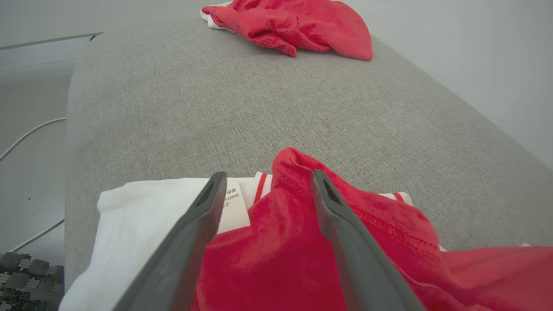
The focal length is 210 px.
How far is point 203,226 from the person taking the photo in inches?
3.06

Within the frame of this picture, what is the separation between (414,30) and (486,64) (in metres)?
0.164

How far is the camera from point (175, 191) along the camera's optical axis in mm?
150

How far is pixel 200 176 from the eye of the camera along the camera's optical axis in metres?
0.158

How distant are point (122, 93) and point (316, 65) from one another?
220 millimetres

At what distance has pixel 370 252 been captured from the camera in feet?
0.208

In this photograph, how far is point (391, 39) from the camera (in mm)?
520

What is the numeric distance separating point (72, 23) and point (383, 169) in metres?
1.214

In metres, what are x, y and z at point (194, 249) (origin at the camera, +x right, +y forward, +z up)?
(-0.026, 0.069, -0.031)

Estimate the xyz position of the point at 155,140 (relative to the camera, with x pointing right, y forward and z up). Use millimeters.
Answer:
(-101, 178, 12)

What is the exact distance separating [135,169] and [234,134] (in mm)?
81

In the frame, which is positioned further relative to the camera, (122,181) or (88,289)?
(122,181)

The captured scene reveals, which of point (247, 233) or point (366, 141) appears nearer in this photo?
point (247, 233)

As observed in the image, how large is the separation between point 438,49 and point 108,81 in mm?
593

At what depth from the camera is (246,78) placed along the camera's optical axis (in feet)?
0.753

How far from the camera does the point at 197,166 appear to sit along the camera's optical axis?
0.163 m

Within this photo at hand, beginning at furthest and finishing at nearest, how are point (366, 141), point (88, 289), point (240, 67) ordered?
1. point (240, 67)
2. point (366, 141)
3. point (88, 289)

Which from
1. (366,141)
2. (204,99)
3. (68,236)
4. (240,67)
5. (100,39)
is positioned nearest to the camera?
(68,236)

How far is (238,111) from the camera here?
0.648 ft

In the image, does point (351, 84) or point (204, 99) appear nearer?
point (204, 99)

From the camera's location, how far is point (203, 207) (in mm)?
82

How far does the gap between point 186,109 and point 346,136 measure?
0.149 metres

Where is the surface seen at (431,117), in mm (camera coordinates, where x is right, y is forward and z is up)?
(171, 228, 40)
